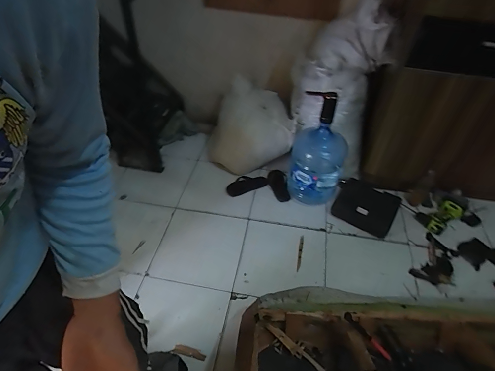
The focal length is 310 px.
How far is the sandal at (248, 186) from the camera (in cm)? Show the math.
Edge pixels: (226, 192), (266, 177)
True span ~ 24.4 cm
Span in the image = sqrt((266 - 226)**2 + (192 - 177)**2) = 43 px
Distance from the camera = focal length * true span / span in the image = 310 * 24.4 / 43 = 175.9 cm
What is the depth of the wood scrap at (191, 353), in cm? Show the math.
Edge pixels: (173, 347), (206, 357)
True span ~ 12.8 cm
Span in the image = sqrt((206 - 173)**2 + (357 - 347)**2) = 34 px
Distance from the camera = focal length * true span / span in the image = 310 * 12.8 / 34 = 116.7 cm
